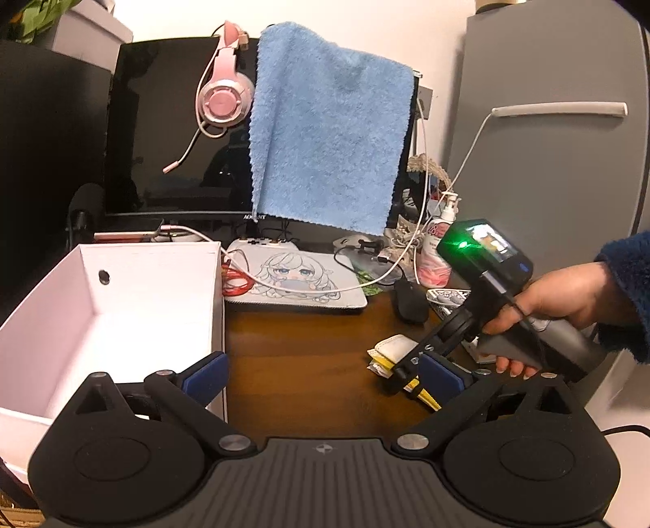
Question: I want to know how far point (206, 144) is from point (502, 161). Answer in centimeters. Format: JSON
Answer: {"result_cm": 54.3}

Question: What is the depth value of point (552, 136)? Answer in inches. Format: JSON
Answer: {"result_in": 13.7}

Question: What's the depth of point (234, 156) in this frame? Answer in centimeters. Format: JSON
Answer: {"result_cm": 47.7}

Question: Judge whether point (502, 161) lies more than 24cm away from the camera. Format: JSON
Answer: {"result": true}

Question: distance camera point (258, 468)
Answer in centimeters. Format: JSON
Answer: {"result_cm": 5.1}

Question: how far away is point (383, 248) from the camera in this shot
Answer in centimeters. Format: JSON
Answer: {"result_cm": 66.0}

